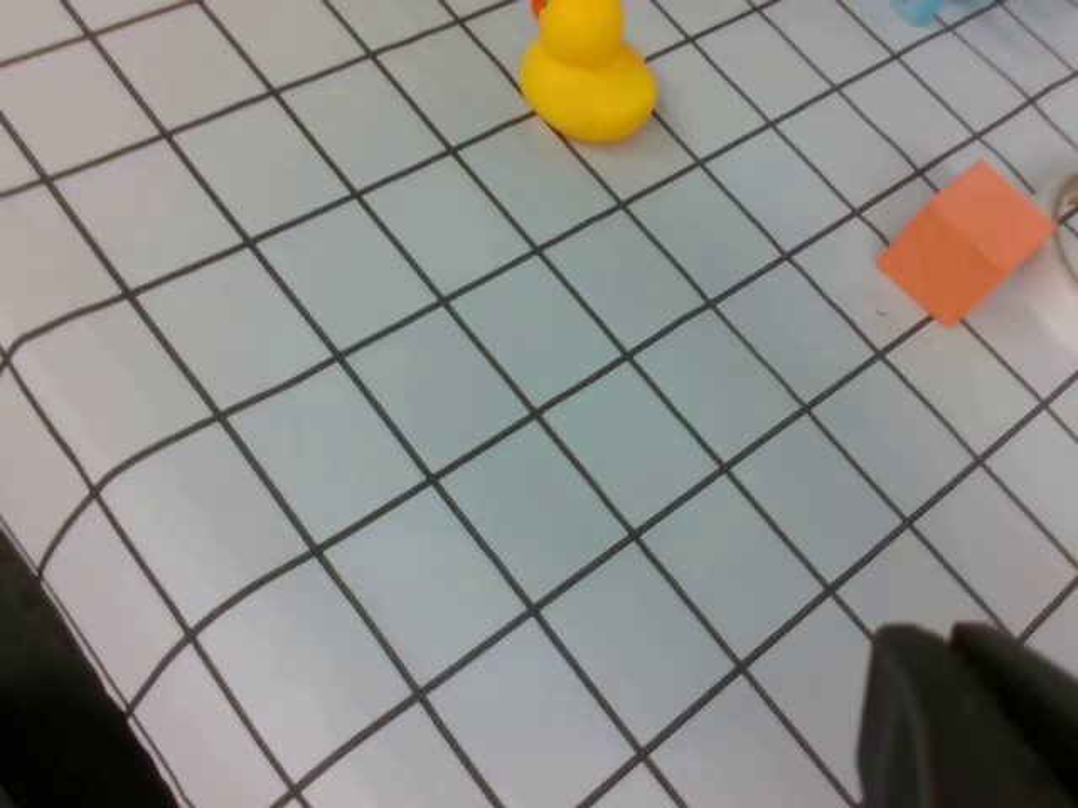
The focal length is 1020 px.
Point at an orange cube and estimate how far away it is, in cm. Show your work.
Position in the image: (982, 238)
Opposite edges: (927, 205), (1001, 279)
Apparent size = sqrt((1001 - 927)**2 + (279 - 205)**2) = 105 px
True size ~ 3.5 cm
Distance = focal length * true size / apparent size = 1020 * 3.5 / 105 = 34.0 cm
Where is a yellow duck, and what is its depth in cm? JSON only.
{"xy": [585, 69], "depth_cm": 35.5}
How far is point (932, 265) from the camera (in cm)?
36.1
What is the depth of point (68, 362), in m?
0.288
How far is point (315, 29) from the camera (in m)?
0.362
